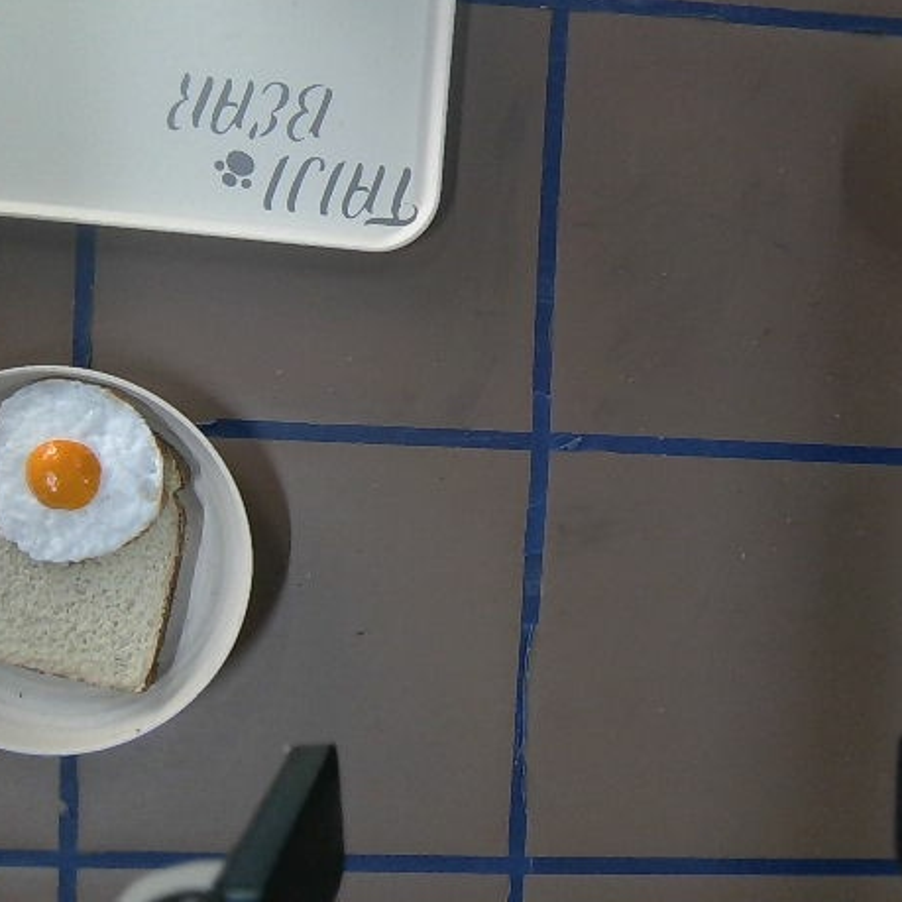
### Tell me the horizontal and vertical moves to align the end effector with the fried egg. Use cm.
24.8 cm to the left, 0.6 cm up.

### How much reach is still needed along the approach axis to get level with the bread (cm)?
30.5 cm.

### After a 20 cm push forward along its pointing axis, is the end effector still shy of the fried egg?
Yes.

